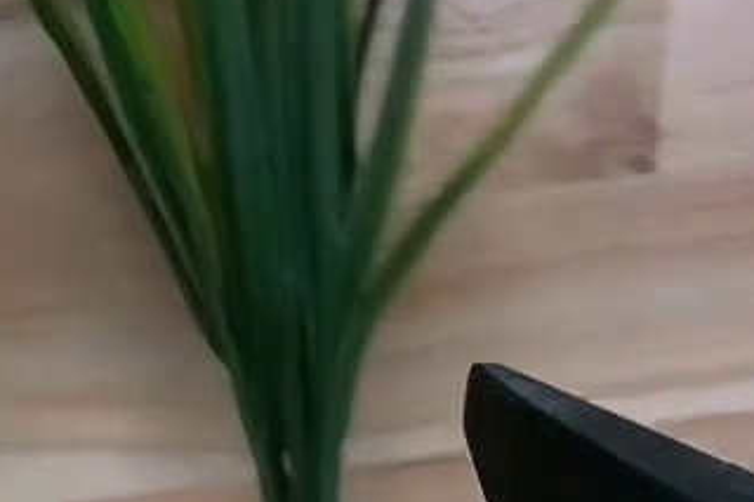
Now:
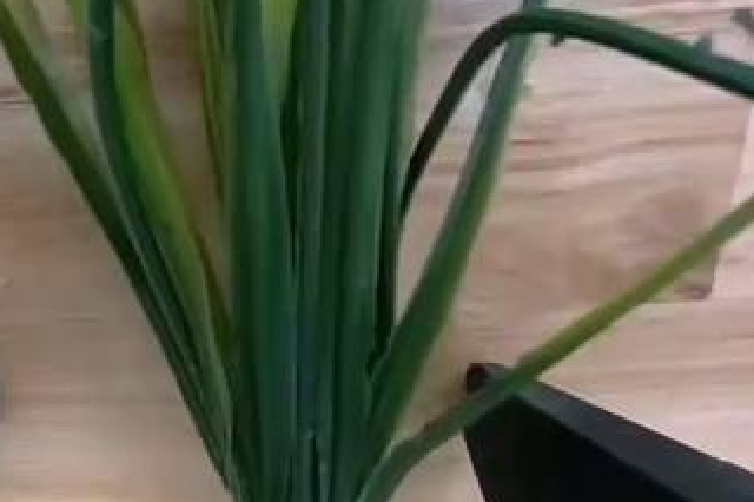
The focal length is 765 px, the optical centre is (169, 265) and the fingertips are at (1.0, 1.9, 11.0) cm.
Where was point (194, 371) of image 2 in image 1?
[188, 257]
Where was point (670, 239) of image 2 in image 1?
[609, 115]
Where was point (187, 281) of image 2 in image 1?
[177, 165]
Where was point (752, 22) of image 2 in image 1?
out of view
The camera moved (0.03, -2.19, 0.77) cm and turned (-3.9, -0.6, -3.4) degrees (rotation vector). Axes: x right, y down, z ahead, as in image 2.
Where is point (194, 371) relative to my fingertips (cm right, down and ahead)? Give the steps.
In image 1: (188, 257)
Lens distortion: small
With the camera's turn undone = (188, 257) rotated by (3.9, 0.6, 3.4) degrees = (198, 206)
Disparity in y = 206 - 371 = -165 px
Pixels from centre = 206 - 265 = -59 px
Depth = (focal length × move down - pixels from centre × move ahead) / disparity = (765 × (-2.19) - (-59) × 0.77) / (-165) = (-1675.35 - (-45.43)) / (-165) = -1629.92 / (-165) = 9.9 cm
Right of the camera = (x - centre x) × depth / focal length = (194 - 169) × 9.9 / 765 = 0.3 cm
Down from the camera = (y - centre y) × depth / focal length = (371 - 265) × 9.9 / 765 = 1.4 cm
From the fingertips = (right, down, depth) - fingertips = (0.3, 1.4, 9.9) - (1.0, 1.9, 11.0) = (-0.7, -0.5, -1.1) cm
Between the fingers? yes
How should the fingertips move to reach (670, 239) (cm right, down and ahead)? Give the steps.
In image 1: (609, 115)
Lens distortion: small
With the camera's turn undone = (609, 115) rotated by (3.9, 0.6, 3.4) degrees = (636, 86)
Disparity in y = 86 - 239 = -153 px
Pixels from centre = 86 - 265 = -179 px
Depth = (focal length × move down - pixels from centre × move ahead) / disparity = (765 × (-2.19) - (-179) × 0.77) / (-153) = (-1675.35 - (-137.83)) / (-153) = -1537.52 / (-153) = 10.0 cm
Right of the camera = (x - centre x) × depth / focal length = (670 - 169) × 10.0 / 765 = 6.5 cm
Down from the camera = (y - centre y) × depth / focal length = (239 - 265) × 10.0 / 765 = -0.3 cm
From the fingertips = (right, down, depth) - fingertips = (6.5, -0.3, 10.0) - (1.0, 1.9, 11.0) = (5.5, -2.2, -1.0) cm
Between the fingers? no
